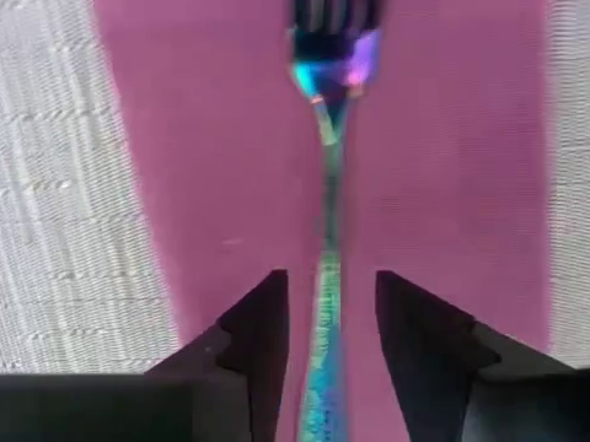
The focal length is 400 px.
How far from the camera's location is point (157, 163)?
0.126 metres

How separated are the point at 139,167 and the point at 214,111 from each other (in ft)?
0.101

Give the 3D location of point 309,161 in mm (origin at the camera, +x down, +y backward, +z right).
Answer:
(-18, -120, 4)

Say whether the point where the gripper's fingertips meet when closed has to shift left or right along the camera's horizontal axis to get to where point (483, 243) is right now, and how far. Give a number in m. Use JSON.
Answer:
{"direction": "right", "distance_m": 0.048}

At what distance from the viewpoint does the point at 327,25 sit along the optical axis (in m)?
0.108

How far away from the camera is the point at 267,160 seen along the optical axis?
12.2 centimetres

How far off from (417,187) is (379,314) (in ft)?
0.139

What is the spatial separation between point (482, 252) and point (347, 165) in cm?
5.1

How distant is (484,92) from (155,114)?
98mm

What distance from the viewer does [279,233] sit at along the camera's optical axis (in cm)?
12.6

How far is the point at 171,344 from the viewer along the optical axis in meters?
0.142

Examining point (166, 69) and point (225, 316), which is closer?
point (225, 316)

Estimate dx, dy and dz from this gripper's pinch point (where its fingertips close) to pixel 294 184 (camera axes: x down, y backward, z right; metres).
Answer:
(-0.030, -0.013, -0.012)

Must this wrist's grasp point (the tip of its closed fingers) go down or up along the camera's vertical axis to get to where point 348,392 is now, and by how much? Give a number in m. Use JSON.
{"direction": "down", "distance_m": 0.041}

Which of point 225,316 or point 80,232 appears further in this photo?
point 80,232

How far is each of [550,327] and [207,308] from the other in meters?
0.114

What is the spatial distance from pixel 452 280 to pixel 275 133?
7.3cm

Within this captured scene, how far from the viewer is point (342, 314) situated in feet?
0.424

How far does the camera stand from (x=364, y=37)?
109 millimetres

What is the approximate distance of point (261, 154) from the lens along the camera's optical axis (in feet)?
0.399

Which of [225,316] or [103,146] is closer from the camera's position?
[225,316]

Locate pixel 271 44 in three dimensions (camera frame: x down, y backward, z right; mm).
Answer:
(-51, -114, -7)

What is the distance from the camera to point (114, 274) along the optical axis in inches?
5.40

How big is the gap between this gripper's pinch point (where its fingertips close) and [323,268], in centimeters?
1.8

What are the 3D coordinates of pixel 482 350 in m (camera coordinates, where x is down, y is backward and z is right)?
(0.021, -0.064, 0.030)
